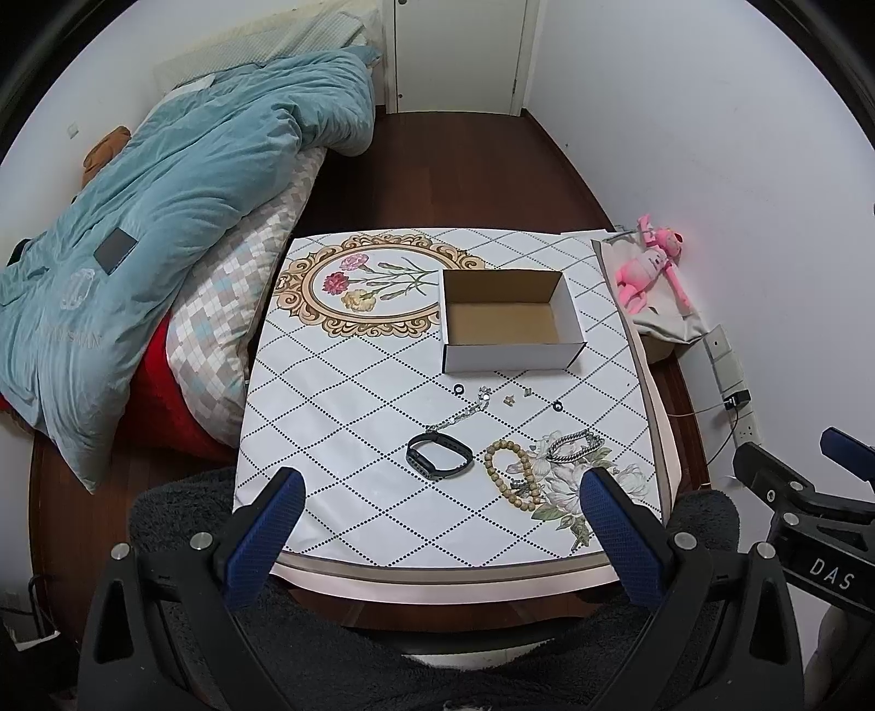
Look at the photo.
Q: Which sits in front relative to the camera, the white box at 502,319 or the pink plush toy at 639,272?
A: The white box
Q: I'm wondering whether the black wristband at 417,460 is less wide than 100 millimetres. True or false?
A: True
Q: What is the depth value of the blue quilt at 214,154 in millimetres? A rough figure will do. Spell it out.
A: Four hundred thirty-four millimetres
